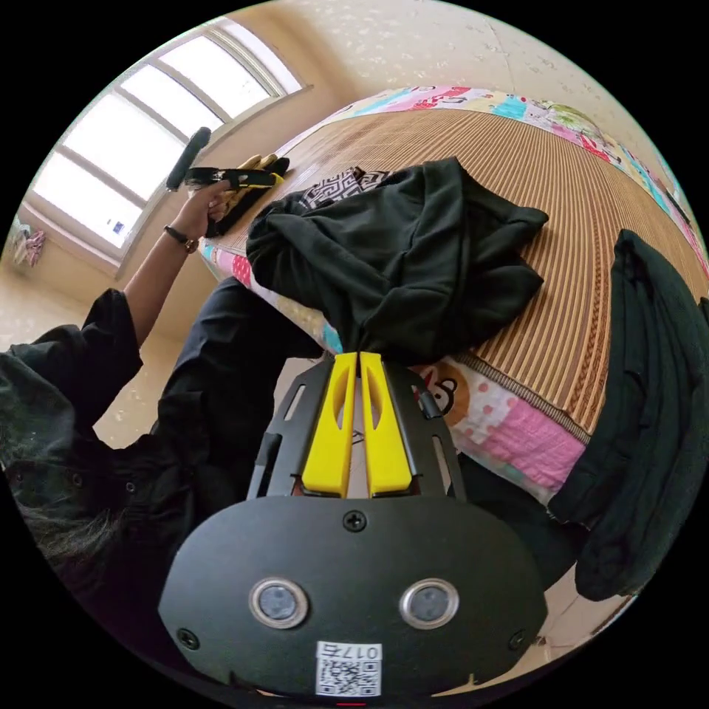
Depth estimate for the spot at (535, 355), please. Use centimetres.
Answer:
16.8 cm
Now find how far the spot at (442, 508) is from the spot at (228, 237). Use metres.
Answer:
0.792 m
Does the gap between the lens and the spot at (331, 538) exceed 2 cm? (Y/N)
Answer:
Y
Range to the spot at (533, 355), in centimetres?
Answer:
16.9 cm
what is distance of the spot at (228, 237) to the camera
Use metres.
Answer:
0.532 m
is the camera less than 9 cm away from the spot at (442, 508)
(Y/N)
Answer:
Y
